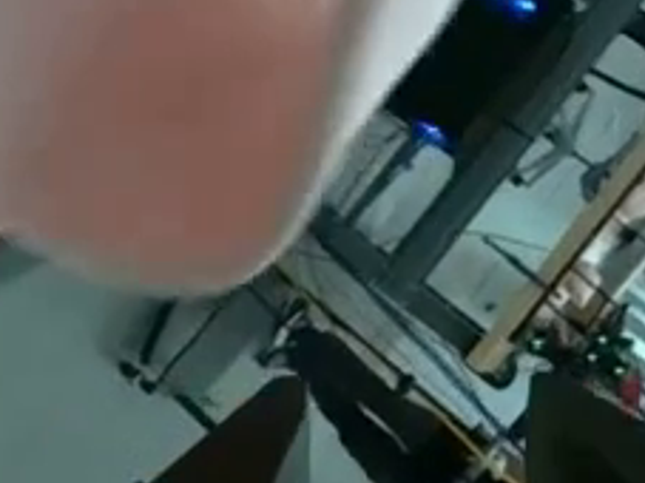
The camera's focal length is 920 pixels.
**Guess how far point (515, 262) is from the lens. (in m)**
2.49

**I need to know if point (362, 288) is closer than 3.7 metres to the camera. (yes/no)**
Yes

**How far from the camera would you say point (83, 325) is? (in m)**
2.40

**how far away is point (413, 453) from the camera in this shot
(in m)**
2.51

**Is point (402, 316) less than 7 metres out from the lens? (yes/no)**
Yes

**Tell me: point (15, 322) or point (385, 458), which is nearer the camera?**
point (15, 322)

